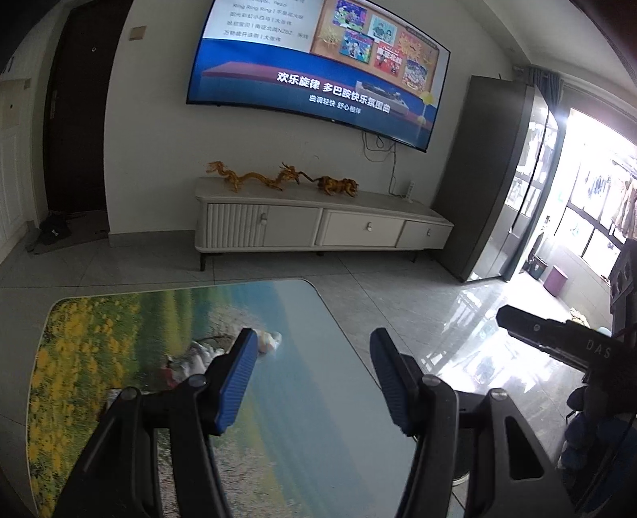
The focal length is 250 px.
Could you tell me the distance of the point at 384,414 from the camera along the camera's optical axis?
0.303 metres

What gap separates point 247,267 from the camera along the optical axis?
131.0 cm

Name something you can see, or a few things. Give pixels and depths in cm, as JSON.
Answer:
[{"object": "white TV cabinet", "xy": [317, 221], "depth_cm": 130.1}, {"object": "lit TV", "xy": [317, 64], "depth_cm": 98.7}, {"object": "dark cabinet", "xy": [498, 177], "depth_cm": 139.3}, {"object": "grey wrapper", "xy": [198, 354], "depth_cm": 25.6}, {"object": "low table", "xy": [326, 399], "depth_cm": 31.2}]

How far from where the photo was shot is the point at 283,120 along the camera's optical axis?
1169mm

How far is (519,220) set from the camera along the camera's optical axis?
5.429 feet

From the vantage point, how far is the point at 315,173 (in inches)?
56.25

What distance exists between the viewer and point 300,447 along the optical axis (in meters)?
0.242

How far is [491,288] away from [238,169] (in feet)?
7.435

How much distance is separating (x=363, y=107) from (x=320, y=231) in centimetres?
77.1

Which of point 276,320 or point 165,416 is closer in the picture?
point 165,416

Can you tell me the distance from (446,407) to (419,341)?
3.972 ft

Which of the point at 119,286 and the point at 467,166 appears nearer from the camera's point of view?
the point at 119,286

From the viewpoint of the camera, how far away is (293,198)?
1.190 metres

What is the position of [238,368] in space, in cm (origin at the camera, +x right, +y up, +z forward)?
(-3.2, -4.3, 8.8)

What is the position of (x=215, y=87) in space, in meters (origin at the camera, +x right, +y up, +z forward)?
(-0.479, 0.812, 0.881)

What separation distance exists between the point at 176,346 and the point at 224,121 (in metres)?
1.147

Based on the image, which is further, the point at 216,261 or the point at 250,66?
the point at 216,261

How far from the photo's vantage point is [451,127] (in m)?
1.622
